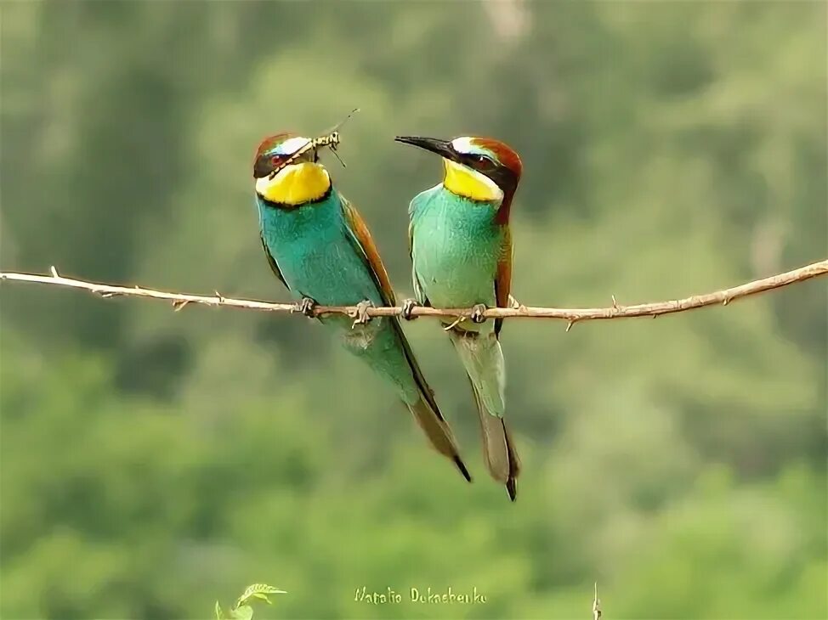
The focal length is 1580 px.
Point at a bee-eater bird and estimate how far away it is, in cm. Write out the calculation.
Position in the image: (472, 271)
Edges: (456, 138), (513, 500)
Size in pixels = sqrt((513 - 456)**2 + (500 - 138)**2) = 366 px
True size ~ 23.0 cm
Distance from the camera = focal length * true size / size in pixels = 1580 * 23.0 / 366 = 99.3 cm
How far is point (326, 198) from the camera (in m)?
0.989
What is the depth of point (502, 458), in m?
1.024
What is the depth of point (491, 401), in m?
1.021
